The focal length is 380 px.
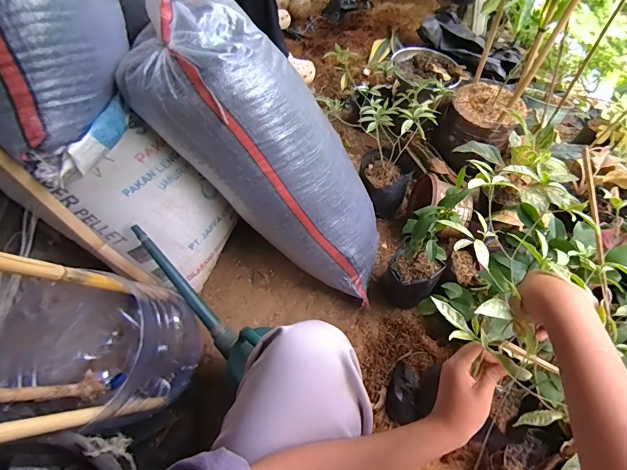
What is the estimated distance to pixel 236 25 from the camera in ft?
2.574

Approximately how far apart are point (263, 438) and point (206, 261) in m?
0.549

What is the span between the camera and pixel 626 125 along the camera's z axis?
1118 mm

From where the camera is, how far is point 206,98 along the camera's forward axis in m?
0.642

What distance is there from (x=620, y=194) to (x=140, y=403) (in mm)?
1424

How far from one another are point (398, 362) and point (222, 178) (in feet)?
1.790

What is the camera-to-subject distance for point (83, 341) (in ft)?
2.756

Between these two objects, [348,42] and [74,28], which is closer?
[74,28]

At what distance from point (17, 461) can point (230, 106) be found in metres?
0.560

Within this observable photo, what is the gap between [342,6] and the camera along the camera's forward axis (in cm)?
185.5

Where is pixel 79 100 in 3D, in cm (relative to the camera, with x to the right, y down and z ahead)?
(-37.6, -22.3, 65.9)

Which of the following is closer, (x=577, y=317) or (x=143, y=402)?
(x=577, y=317)

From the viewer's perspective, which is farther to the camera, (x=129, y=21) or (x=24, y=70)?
(x=129, y=21)

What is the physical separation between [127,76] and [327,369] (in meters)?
0.592

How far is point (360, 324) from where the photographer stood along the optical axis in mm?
930

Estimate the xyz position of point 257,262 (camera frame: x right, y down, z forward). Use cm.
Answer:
(-13.8, 6.9, 103.5)

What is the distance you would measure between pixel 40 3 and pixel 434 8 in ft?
5.862

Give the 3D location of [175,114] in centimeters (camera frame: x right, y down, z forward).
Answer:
(-22.5, -20.5, 65.6)

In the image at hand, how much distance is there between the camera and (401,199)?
114.0cm

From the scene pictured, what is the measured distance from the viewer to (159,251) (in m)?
0.819

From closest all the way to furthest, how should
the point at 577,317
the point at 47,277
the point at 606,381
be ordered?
the point at 606,381 < the point at 577,317 < the point at 47,277

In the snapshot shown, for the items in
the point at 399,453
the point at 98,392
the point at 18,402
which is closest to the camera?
the point at 399,453

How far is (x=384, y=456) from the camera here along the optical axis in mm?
404
